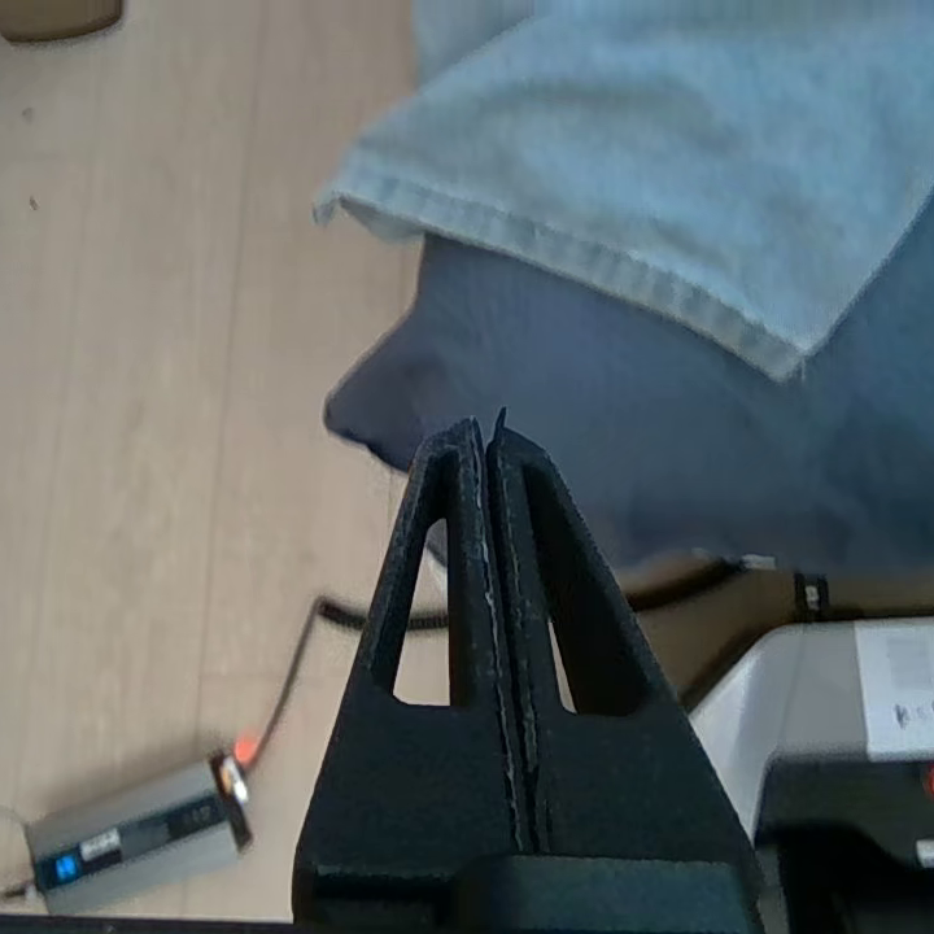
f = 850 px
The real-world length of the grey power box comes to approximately 9.8 in.
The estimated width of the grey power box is 4.2 in.
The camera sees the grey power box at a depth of 37.1 in.
